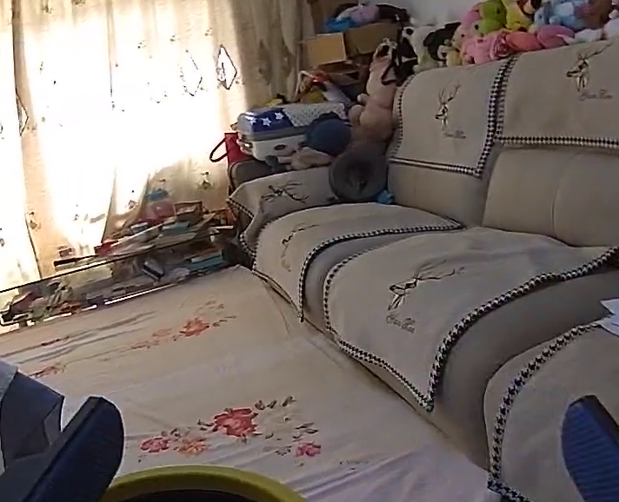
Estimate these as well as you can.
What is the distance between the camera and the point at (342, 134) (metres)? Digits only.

2.34

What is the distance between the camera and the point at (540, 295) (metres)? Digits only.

0.97

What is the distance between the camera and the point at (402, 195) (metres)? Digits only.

2.11

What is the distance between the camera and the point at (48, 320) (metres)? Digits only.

2.38

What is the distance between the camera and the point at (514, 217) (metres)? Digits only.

1.49

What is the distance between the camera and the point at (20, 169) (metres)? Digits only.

2.55

